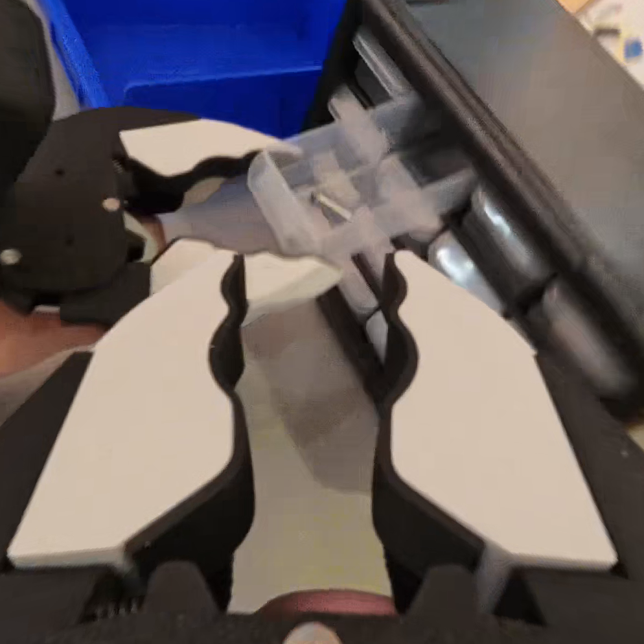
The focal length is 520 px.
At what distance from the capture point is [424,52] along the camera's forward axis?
0.260 m

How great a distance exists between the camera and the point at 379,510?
7.6cm

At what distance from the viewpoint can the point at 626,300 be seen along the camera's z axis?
0.706ft

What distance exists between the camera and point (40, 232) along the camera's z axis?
0.193 m

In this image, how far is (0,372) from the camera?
236 mm

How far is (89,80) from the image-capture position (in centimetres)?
39.6

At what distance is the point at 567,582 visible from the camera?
0.201 ft

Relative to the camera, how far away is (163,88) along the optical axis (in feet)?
1.161
